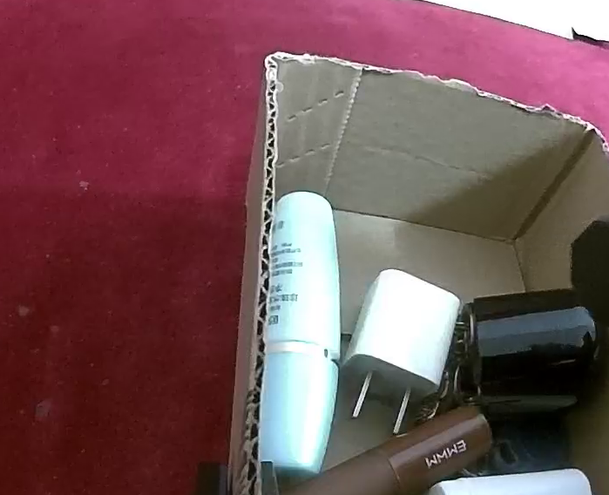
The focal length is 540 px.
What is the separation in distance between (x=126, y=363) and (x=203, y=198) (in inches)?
2.99

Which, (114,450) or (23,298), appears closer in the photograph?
(114,450)

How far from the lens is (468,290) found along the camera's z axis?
7.83 inches

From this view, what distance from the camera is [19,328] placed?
16.1 cm

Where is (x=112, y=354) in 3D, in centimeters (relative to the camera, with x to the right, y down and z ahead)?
(-6.1, 3.3, 16.2)

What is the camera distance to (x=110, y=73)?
10.13 inches

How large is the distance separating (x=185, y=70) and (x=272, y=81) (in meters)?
0.135

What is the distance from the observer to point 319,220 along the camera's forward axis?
174mm

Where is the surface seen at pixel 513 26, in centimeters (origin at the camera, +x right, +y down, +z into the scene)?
(16.4, -17.5, 37.1)

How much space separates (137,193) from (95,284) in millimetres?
46

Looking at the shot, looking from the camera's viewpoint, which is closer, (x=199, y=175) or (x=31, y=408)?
(x=31, y=408)

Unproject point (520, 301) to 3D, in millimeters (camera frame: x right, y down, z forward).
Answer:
(65, 14, 151)

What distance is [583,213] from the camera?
0.177m

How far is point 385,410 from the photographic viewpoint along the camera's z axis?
16.2cm

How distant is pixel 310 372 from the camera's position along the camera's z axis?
0.144 meters

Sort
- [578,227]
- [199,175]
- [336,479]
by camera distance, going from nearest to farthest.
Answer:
[336,479]
[578,227]
[199,175]

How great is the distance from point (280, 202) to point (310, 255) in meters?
0.025

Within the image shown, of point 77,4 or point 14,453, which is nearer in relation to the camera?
point 14,453

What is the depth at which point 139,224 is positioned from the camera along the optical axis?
0.196 metres

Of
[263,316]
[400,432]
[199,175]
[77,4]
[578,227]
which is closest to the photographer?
[263,316]

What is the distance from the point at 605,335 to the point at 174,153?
7.08 inches

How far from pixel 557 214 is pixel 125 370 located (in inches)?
6.59

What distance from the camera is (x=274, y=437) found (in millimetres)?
135
